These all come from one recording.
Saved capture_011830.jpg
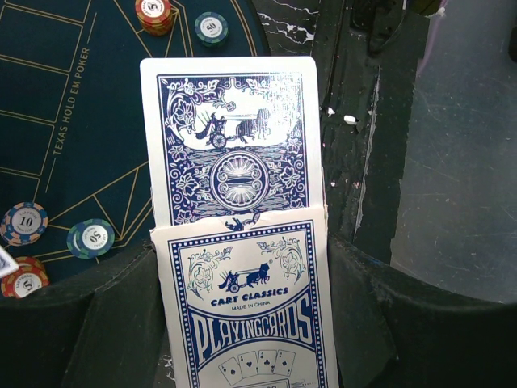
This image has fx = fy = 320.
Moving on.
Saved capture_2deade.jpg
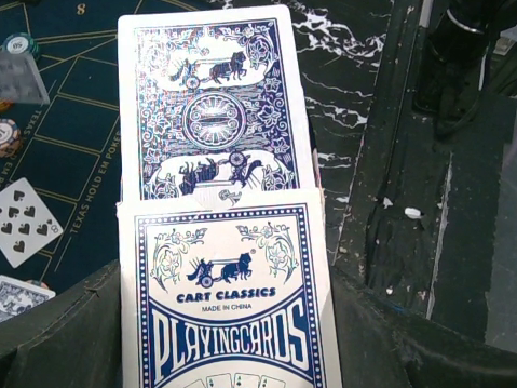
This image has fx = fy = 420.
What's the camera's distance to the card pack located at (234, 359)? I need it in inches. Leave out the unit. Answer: 4.7
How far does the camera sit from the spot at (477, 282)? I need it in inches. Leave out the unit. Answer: 17.0
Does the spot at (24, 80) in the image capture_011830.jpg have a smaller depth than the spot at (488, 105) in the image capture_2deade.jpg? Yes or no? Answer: Yes
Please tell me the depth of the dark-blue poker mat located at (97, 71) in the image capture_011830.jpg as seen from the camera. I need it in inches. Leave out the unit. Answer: 14.7
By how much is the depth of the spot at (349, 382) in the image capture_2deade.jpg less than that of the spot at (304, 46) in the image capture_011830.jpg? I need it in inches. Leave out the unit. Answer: 12.0
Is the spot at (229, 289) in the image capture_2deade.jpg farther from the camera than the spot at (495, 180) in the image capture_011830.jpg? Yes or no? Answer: No
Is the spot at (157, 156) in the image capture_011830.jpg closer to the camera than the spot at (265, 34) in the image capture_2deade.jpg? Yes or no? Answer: Yes
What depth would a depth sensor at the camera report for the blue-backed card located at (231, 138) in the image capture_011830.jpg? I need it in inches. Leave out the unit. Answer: 4.5
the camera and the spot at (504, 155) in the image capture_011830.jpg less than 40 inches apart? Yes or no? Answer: Yes
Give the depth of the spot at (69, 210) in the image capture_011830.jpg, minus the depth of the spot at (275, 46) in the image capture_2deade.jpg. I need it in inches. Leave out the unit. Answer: 7.9
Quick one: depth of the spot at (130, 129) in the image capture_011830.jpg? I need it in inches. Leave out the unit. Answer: 14.7
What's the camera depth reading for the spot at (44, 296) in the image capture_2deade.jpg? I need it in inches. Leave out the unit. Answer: 15.3
